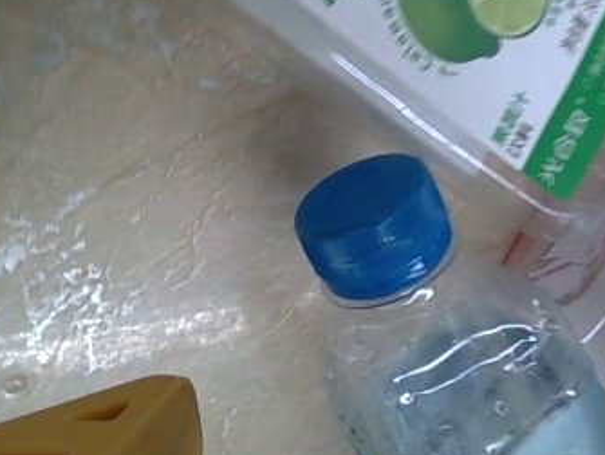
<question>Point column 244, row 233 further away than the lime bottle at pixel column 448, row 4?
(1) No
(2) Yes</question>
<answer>2</answer>
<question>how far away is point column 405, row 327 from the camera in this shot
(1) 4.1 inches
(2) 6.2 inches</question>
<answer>2</answer>
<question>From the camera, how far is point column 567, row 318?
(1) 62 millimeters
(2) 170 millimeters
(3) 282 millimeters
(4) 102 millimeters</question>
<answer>2</answer>
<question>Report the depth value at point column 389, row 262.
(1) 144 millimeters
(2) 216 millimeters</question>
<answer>1</answer>
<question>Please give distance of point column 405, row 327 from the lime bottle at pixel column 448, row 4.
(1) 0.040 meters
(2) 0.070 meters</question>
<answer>2</answer>
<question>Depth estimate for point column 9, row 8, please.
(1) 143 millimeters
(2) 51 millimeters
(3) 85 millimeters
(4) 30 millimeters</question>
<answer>1</answer>
